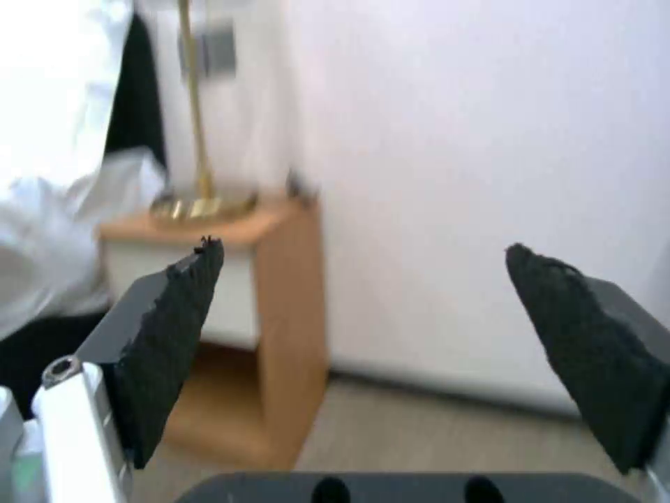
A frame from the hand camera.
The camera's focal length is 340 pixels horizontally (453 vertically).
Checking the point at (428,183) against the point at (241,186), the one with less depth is the point at (428,183).
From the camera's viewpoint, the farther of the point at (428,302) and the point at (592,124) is the point at (428,302).
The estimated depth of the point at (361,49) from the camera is 31.8 inches.
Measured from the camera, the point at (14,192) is 25.7 inches away.
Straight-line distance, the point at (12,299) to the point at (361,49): 30.8 inches.
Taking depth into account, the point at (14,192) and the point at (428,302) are 35.9 inches apart.
